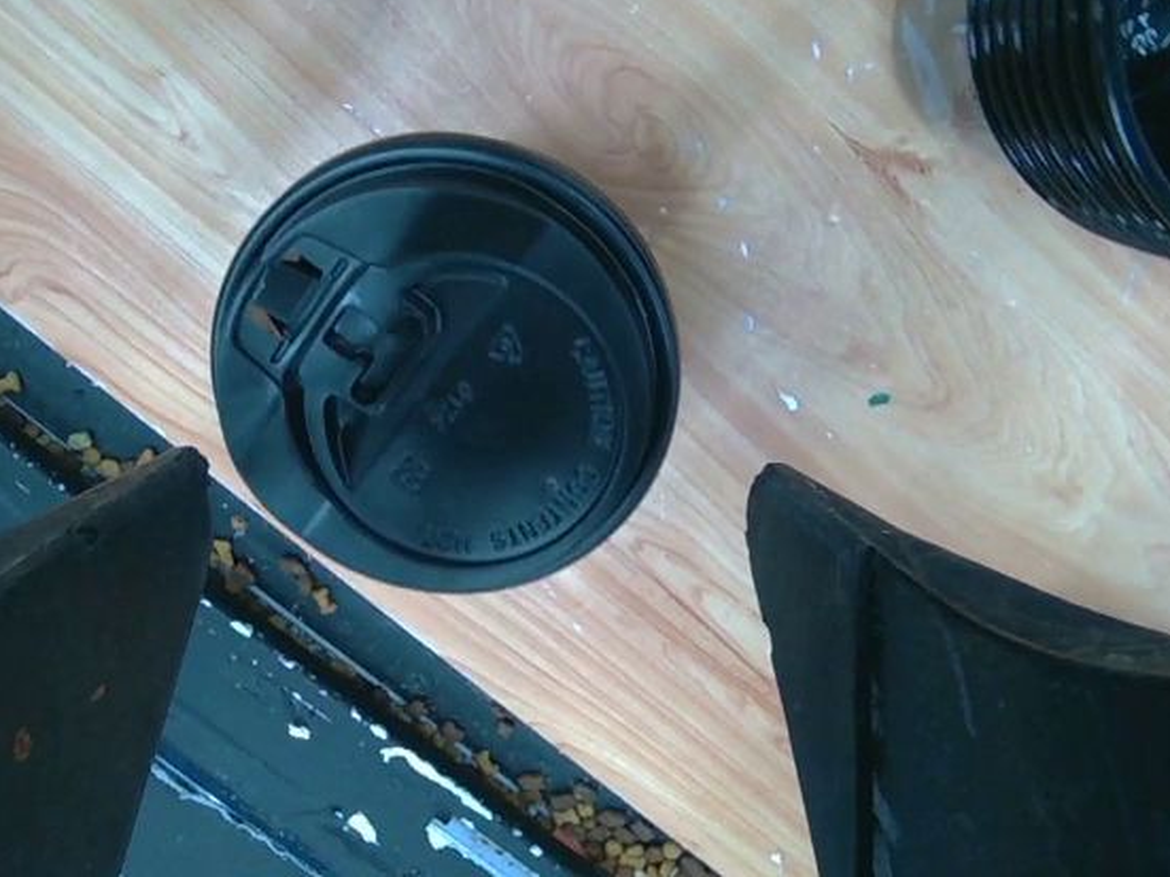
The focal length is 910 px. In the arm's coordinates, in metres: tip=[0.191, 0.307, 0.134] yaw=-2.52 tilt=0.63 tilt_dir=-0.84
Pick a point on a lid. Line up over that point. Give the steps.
Lid: pixel (444, 357)
Spot straight below the gripper: (489, 435)
Offset right in the picture ≈ -0.008 m
Offset up in the picture ≈ 0.014 m
Picture right, in the arm's axes = (cos(yaw), sin(yaw)) = (cos(-2.52), sin(-2.52)) = (-0.813, -0.582)
Picture up, in the arm's axes = (-sin(yaw), cos(yaw)) = (0.582, -0.813)
Move = offset right × picture right + offset up × picture up = -0.008 × (-0.813, -0.582) + 0.014 × (0.582, -0.813) = (0.015, -0.007) m
Goal = tip + move = (0.191, 0.307) + (0.015, -0.007) = (0.206, 0.300) m
Distance to move = √(0.015² + (-0.007)²) = 0.017 m
Lined up to begin with (within 0.02 m)? 0.017 < 0.02, so yes
